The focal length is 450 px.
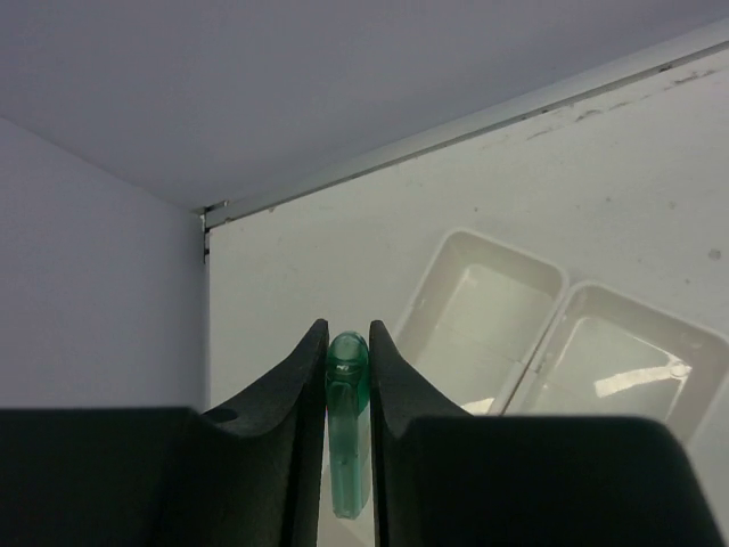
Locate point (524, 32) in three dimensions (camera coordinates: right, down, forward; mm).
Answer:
(124, -197, 355)

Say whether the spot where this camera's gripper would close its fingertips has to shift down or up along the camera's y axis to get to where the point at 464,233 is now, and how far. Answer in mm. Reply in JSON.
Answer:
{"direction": "up", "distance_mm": 59}

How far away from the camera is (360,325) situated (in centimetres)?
42.3

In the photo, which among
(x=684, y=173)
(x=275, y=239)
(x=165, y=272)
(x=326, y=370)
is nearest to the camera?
(x=326, y=370)

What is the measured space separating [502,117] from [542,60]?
5.9 centimetres

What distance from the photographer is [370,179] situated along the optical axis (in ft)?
1.520

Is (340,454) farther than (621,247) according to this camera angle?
No

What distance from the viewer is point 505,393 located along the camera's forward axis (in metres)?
0.348

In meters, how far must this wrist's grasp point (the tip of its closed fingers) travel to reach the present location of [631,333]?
0.272

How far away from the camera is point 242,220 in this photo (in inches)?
20.50

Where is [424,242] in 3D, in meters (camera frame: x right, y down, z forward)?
(0.050, -0.033, 0.419)

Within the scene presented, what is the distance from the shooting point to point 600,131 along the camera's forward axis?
380mm

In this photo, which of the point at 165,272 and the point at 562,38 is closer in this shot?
the point at 562,38

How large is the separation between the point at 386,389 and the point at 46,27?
37.1cm

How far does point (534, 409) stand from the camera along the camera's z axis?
342mm

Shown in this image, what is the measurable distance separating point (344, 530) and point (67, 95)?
0.425m

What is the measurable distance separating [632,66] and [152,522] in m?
0.477

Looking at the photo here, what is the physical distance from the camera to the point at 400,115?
43.1 cm

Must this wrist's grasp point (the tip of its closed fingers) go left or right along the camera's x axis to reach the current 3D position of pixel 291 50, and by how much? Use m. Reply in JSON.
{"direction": "left", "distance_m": 0.055}

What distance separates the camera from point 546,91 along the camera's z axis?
0.414m

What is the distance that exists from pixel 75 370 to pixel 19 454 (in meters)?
0.448

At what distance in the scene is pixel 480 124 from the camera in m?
0.432

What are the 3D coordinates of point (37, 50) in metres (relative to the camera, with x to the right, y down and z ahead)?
(-0.244, -0.165, 0.321)

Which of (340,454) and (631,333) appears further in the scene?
(631,333)

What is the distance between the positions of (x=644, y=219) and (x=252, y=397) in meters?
0.362

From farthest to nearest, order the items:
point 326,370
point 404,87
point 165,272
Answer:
point 165,272, point 404,87, point 326,370

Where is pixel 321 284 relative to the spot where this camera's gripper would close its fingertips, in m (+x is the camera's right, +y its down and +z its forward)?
(-0.042, -0.017, 0.305)
